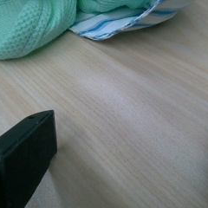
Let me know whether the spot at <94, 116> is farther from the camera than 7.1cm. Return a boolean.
True
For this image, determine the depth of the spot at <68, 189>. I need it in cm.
Looks like 9.2cm.
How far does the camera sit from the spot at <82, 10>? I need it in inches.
The depth is 5.7in.
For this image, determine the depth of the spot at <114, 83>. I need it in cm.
Depth: 11.7cm.
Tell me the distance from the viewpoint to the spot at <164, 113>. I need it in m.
About 0.105m from the camera.
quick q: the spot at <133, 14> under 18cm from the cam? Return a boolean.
True
